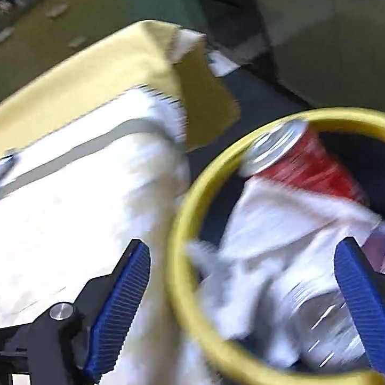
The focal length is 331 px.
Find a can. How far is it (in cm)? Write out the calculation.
Pixel: (303, 160)
Edges: (301, 189), (315, 131)
Apparent size = sqrt((315 - 301)^2 + (189 - 131)^2) = 60 px
Real size: about 4.6 cm
Distance from the camera = focal length * real size / apparent size = 331 * 4.6 / 60 = 25.4 cm
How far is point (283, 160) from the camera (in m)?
0.234
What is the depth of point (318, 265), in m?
0.231
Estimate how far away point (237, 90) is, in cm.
146.1
